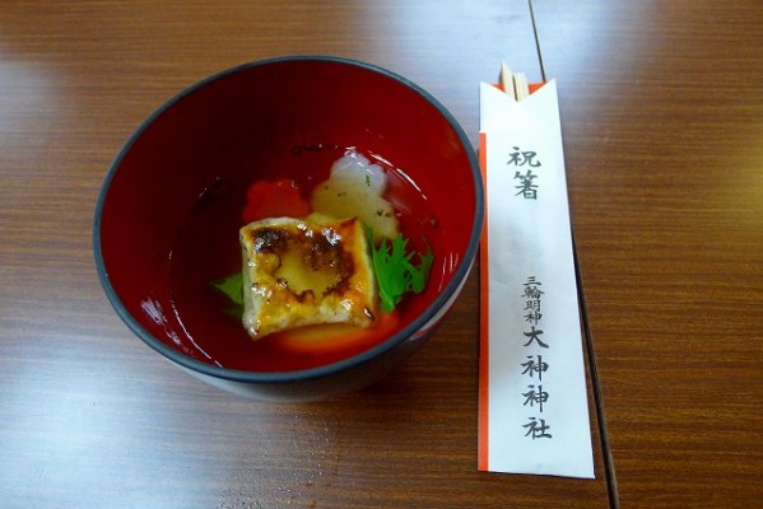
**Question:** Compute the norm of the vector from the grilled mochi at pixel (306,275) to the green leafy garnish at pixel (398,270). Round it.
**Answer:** The direct distance between the grilled mochi at pixel (306,275) and the green leafy garnish at pixel (398,270) works out to 0.03 meters.

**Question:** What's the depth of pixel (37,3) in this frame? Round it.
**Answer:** Pixel (37,3) appears at a camera distance of 0.40 meters.

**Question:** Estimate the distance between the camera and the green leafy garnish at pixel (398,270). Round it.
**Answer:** Relative to the camera, the green leafy garnish at pixel (398,270) sits at a depth of 0.29 meters.

